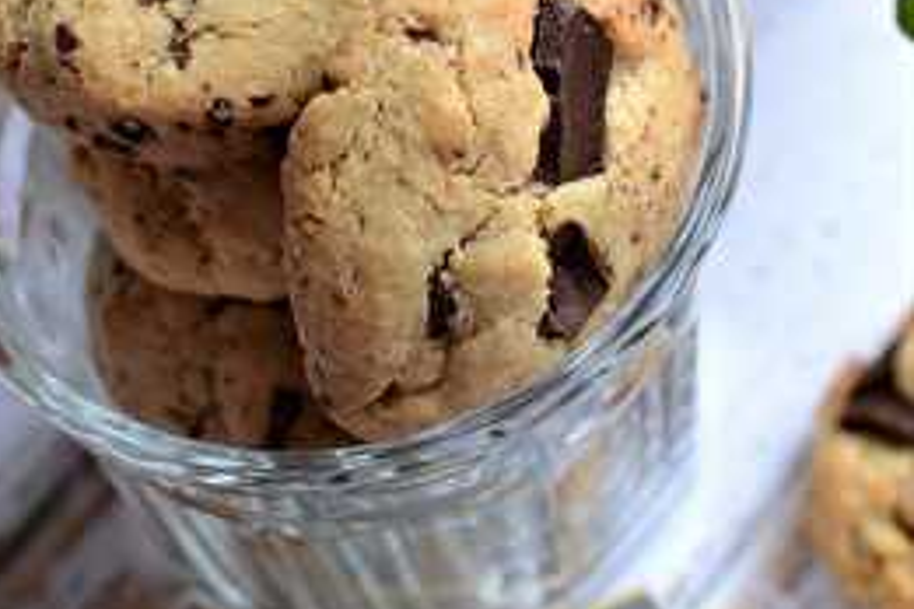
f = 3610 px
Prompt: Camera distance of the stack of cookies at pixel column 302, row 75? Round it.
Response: Depth: 37 centimeters.

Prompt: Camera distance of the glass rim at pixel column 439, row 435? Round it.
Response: Depth: 38 centimeters.

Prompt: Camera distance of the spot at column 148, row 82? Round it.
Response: Depth: 37 centimeters.

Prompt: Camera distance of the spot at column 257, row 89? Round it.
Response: Depth: 37 centimeters.

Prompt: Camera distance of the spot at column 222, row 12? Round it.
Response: Depth: 37 centimeters.

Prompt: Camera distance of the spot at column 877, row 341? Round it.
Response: Depth: 48 centimeters.

